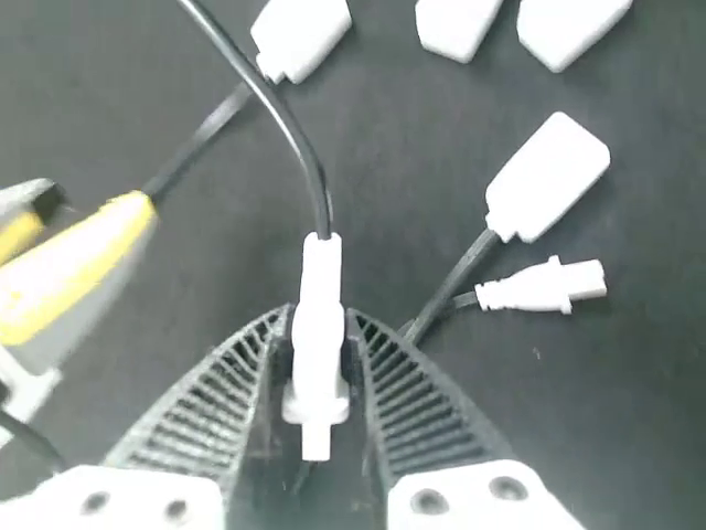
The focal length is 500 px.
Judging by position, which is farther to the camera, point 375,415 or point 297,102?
point 297,102

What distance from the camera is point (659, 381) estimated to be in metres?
0.212

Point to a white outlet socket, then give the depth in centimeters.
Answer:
[548,178], 21.8 centimeters

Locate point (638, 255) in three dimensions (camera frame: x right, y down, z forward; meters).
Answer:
(0.128, -0.001, 0.222)

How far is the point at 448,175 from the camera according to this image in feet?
0.813

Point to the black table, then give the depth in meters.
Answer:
(618, 421), 0.213 meters

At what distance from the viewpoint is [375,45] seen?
269 mm

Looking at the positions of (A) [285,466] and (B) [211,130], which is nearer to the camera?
(A) [285,466]

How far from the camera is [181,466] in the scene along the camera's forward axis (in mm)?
82

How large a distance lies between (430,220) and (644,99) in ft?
0.365

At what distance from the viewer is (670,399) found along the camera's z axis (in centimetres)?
21.0

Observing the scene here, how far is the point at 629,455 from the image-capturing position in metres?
0.210

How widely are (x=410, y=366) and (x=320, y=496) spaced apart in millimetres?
158

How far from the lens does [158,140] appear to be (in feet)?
0.960

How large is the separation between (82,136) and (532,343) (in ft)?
0.922

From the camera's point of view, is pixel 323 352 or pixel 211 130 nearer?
pixel 323 352

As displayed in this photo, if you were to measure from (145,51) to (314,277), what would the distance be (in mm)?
244

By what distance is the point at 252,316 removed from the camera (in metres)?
0.260

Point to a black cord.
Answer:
(297, 131)

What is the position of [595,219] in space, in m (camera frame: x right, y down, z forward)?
(0.113, -0.017, 0.228)
